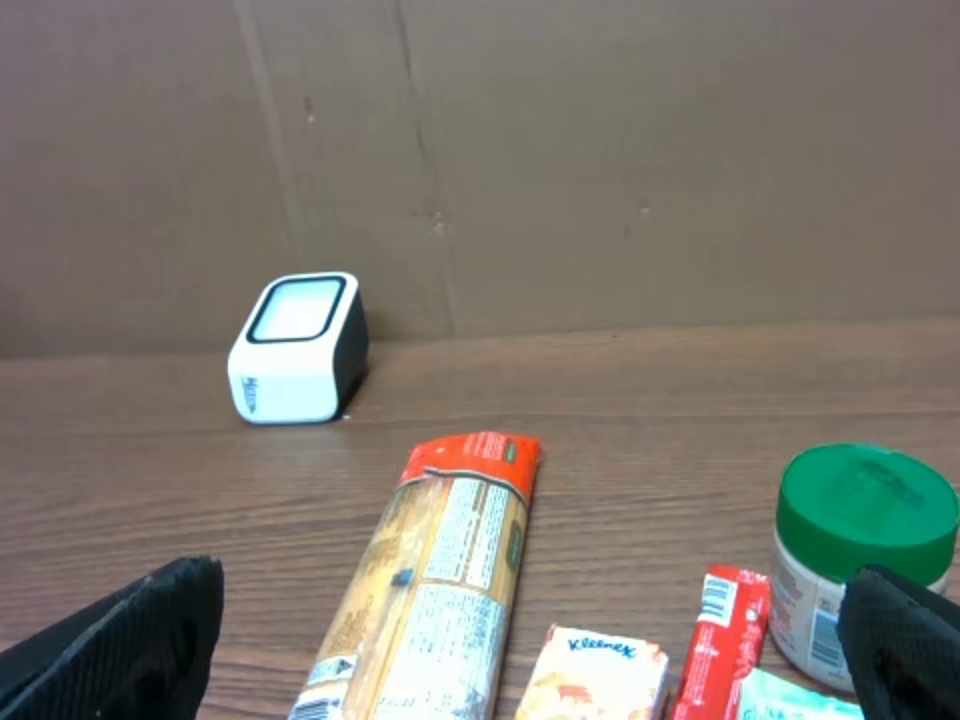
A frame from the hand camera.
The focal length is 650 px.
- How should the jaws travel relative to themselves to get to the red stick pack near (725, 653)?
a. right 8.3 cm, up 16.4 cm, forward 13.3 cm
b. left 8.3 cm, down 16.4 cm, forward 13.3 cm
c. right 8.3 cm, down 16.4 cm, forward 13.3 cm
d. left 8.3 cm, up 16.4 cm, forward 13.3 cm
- c.
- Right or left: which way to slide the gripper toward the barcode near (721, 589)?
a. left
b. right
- b.
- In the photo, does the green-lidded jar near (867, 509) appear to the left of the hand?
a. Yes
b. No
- b.
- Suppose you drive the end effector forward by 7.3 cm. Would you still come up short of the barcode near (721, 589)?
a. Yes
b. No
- a.
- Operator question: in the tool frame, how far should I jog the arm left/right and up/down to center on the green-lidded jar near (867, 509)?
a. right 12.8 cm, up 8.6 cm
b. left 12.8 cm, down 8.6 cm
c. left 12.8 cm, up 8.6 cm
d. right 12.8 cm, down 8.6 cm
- d.
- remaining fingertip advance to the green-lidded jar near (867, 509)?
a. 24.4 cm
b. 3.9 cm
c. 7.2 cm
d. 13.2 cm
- d.
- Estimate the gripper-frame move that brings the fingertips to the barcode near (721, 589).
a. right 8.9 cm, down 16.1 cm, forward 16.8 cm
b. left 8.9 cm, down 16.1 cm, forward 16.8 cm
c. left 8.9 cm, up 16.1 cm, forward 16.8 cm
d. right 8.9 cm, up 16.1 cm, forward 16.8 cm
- a.
